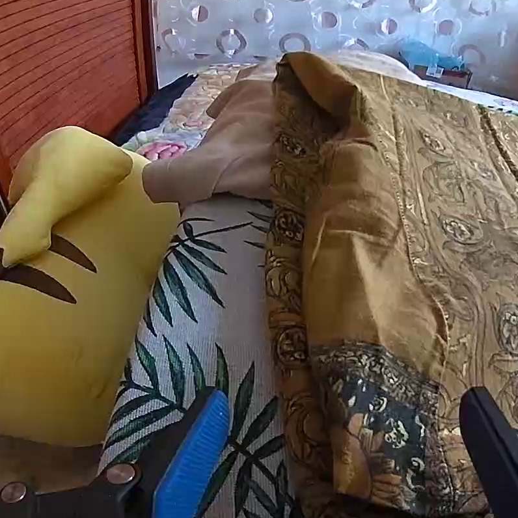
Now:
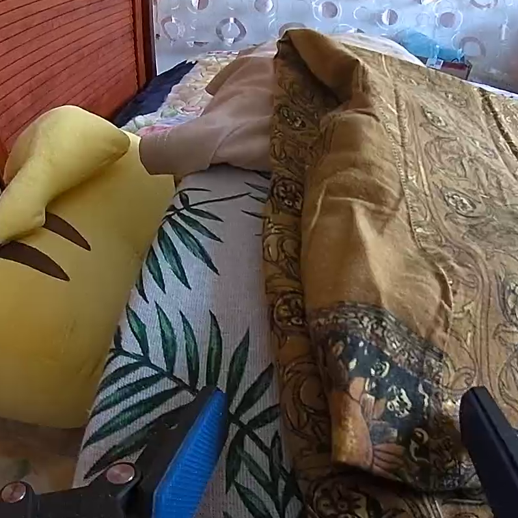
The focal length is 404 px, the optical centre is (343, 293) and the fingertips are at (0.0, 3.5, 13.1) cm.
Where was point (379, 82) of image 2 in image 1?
[377, 108]
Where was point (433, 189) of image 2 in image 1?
[431, 217]
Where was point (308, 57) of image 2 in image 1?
[307, 82]
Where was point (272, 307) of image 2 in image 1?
[275, 342]
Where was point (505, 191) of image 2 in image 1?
[503, 215]
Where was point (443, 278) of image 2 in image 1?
[439, 313]
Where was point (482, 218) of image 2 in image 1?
[479, 245]
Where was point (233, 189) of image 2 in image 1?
[235, 219]
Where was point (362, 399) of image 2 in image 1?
[361, 434]
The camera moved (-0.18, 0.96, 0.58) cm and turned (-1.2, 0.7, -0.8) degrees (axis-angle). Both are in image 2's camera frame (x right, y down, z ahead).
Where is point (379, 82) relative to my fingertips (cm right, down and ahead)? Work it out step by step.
Same point in image 1: (377, 108)
Lens distortion: too large to triangulate
Depth by eye ≈ 20.4 cm
Right of the camera ≈ 2.0 cm
Down from the camera ≈ -11.9 cm
From the fingertips = (right, down, depth) - fingertips = (2.0, -11.9, 20.4) - (0.0, 3.5, 13.1) = (2.0, -15.4, 7.3) cm
Between the fingers? no
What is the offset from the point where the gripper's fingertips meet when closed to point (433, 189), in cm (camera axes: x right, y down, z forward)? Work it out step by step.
Same point in image 1: (431, 217)
Lens distortion: too large to triangulate
Depth by eye ≈ 16.8 cm
Right of the camera ≈ 3.9 cm
Down from the camera ≈ -4.5 cm
From the fingertips = (right, down, depth) - fingertips = (3.9, -4.5, 16.8) - (0.0, 3.5, 13.1) = (3.9, -8.0, 3.7) cm
Between the fingers? no
